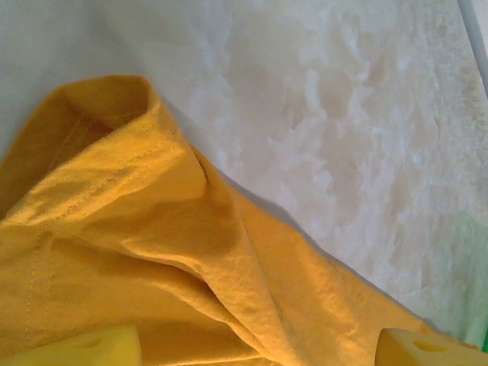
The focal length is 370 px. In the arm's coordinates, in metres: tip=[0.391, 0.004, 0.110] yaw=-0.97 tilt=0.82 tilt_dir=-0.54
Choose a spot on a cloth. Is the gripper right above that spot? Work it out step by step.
Cloth: pixel (104, 225)
Going straight down, the gripper lands at: (117, 272)
Error right in the image ≈ -0.006 m
Error up in the image ≈ 0.021 m
Image right, in the arm's axes = (cos(yaw), sin(yaw)) = (cos(-0.97), sin(-0.97)) = (0.565, -0.825)
Image up, in the arm's axes = (-sin(yaw), cos(yaw)) = (0.825, 0.565)
Move = error right · image right + error up · image up = -0.006 · (0.565, -0.825) + 0.021 · (0.825, 0.565) = (0.014, 0.017) m
New position = tip + move = (0.391, 0.004) + (0.014, 0.017) = (0.405, 0.021) m
Distance to move = √(0.014² + 0.017²) = 0.022 m
Lined up (within 0.02 m)? 0.022 ≥ 0.02, so no
